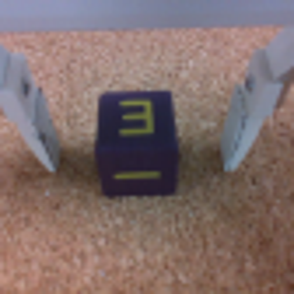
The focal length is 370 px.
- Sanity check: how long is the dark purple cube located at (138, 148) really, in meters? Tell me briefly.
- 0.046 meters end to end.
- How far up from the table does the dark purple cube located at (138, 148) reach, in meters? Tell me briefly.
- I'd say 0.035 meters.
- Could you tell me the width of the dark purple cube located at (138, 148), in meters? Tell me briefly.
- Somewhere near 0.033 meters.
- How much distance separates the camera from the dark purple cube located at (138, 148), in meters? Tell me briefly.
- Looks like 0.151 meters.
